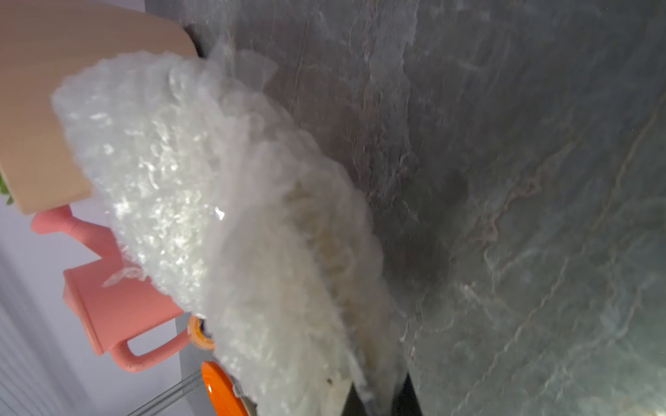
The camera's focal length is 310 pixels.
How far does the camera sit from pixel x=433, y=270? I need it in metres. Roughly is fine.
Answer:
0.14 m
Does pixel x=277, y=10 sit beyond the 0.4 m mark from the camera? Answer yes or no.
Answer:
no
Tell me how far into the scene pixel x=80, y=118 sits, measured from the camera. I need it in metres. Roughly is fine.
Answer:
0.11 m
